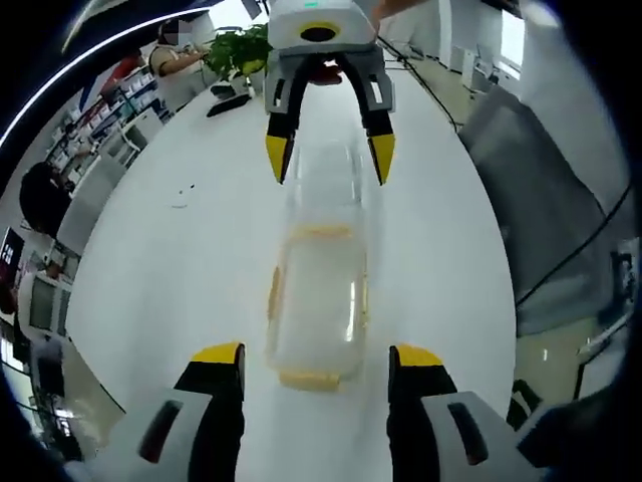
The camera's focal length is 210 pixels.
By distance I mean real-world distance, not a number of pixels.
The distance from pixel (x=443, y=96) to pixel (x=305, y=233) is 121 in.
The distance from pixel (x=280, y=212) to pixel (x=154, y=306) is 11 in.
Pixel (x=369, y=76) and pixel (x=285, y=92) sit about 3 in from each other.
By my estimate, pixel (x=305, y=233) is 12 in from the camera.
As for pixel (x=352, y=147) and pixel (x=154, y=306), the farther away is pixel (x=352, y=147).
The distance from the camera to pixel (x=369, y=76) is 5 in.
The range from the camera to pixel (x=280, y=212) is 13 in.
